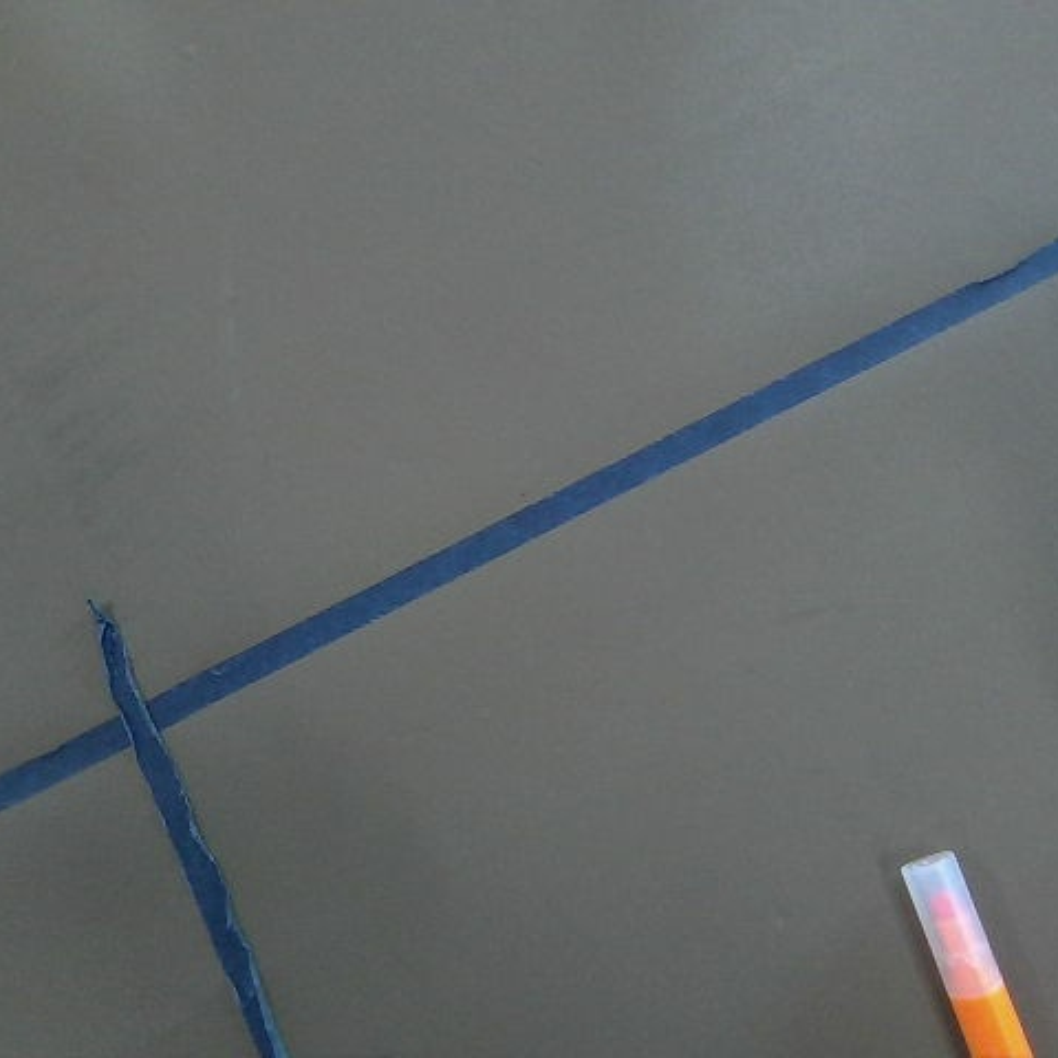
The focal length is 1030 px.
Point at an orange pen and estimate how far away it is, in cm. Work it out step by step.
Position in the image: (973, 970)
Opposite edges: (938, 972), (992, 951)
Span in the image = sqrt((992 - 938)^2 + (972 - 951)^2) = 58 px
Actual span: about 1.6 cm
Distance = focal length * actual span / span in the image = 1030 * 1.6 / 58 = 28.4 cm
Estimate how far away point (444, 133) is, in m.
0.343
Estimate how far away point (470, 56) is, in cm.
34.9
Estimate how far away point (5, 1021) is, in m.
0.290
